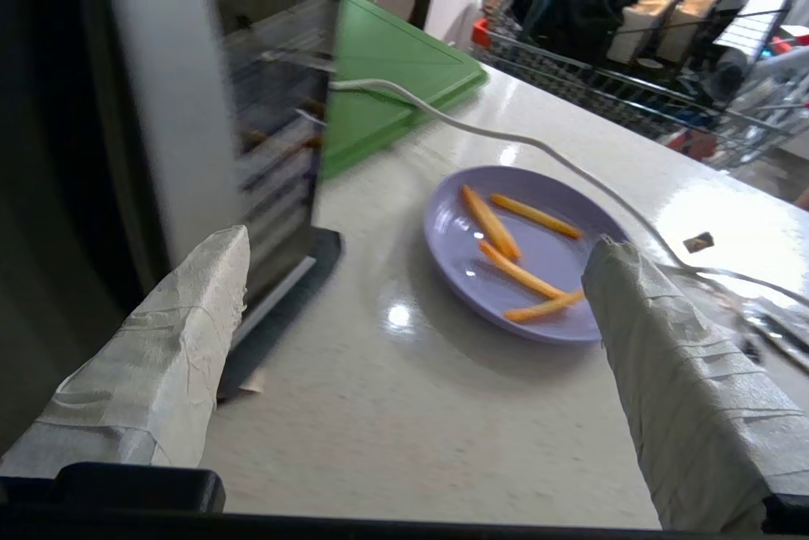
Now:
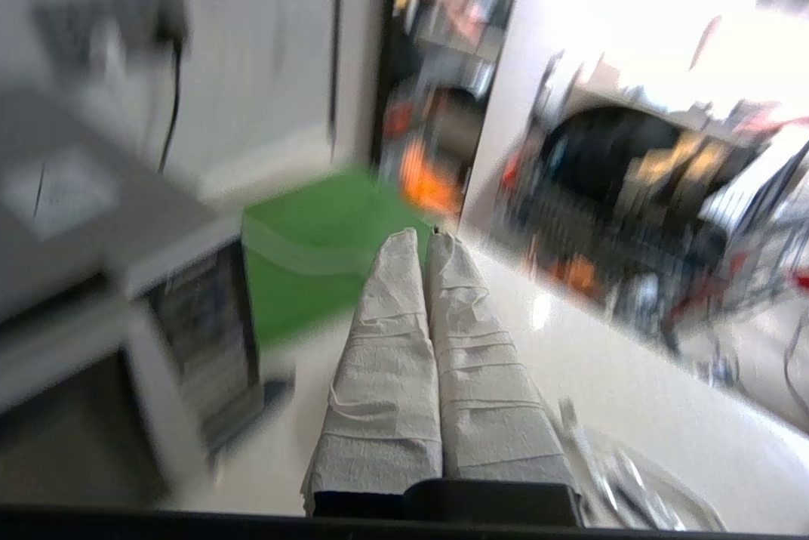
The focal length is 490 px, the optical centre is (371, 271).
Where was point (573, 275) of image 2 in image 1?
hidden
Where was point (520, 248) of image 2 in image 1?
hidden
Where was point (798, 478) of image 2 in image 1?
out of view
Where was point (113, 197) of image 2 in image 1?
out of view
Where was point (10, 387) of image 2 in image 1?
out of view
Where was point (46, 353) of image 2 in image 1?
out of view
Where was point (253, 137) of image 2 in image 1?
out of view
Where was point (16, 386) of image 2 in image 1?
out of view
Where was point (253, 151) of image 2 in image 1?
out of view
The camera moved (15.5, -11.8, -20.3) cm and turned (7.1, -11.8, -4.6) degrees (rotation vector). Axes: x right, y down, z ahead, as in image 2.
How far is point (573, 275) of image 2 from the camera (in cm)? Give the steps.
In image 1: hidden, so can't triangulate
Depth ≈ 130.5 cm
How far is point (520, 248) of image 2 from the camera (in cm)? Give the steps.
In image 1: hidden, so can't triangulate
Depth ≈ 139.6 cm
